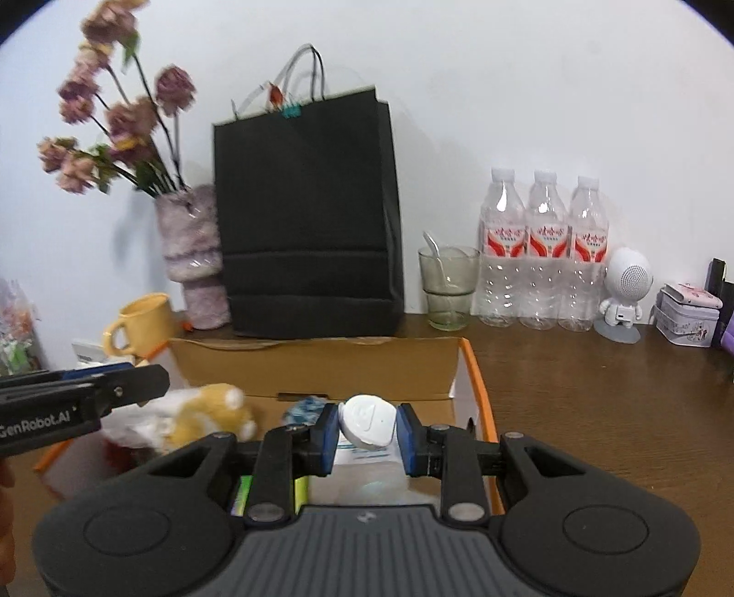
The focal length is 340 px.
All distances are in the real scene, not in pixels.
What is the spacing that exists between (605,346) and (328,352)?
39.0 cm

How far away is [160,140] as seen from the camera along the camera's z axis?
1.482 feet

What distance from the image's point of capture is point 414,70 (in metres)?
0.393

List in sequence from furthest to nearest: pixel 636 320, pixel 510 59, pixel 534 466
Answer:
pixel 636 320 → pixel 510 59 → pixel 534 466

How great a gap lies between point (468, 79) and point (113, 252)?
890 millimetres

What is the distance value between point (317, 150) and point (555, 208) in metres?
0.327

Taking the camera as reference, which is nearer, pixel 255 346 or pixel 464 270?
pixel 255 346

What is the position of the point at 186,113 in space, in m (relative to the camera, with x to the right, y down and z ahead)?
(-0.352, -0.418, 0.489)

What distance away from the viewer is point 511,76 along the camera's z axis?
1.182ft

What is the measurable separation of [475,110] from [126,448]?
578 millimetres

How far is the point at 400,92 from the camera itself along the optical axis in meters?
0.416

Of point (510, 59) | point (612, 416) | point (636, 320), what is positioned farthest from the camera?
point (636, 320)

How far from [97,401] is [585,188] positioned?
0.545 m

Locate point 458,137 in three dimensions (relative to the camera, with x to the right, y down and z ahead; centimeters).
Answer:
(13.0, -28.0, 42.9)

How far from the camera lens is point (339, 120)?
1.170 ft

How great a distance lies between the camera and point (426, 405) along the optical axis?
337mm

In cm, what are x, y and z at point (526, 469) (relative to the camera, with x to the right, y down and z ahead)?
(3.7, 3.3, 6.9)

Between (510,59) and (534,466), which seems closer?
(534,466)

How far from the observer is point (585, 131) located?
0.365 meters

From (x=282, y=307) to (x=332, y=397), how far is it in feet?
0.609

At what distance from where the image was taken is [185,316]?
1.958 ft

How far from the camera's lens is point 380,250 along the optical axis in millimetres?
410
